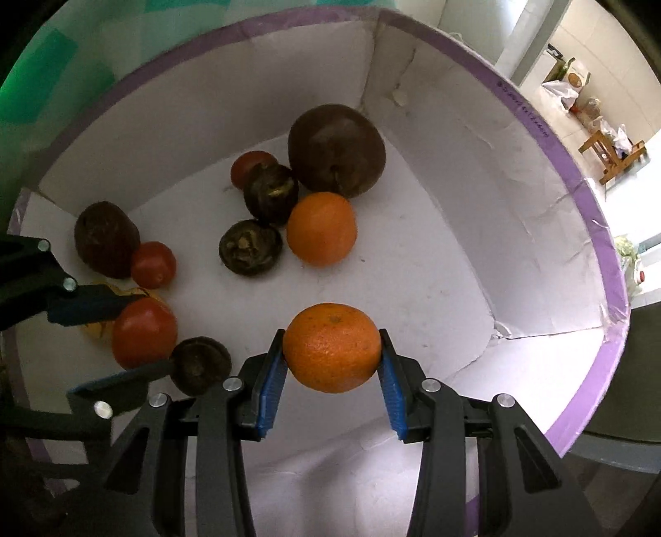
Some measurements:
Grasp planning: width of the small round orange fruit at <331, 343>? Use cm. about 4 cm
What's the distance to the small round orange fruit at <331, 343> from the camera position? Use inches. about 4 in
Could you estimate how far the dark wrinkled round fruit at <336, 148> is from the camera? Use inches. about 5 in
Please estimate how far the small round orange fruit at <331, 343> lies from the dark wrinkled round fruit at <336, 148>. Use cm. about 11 cm
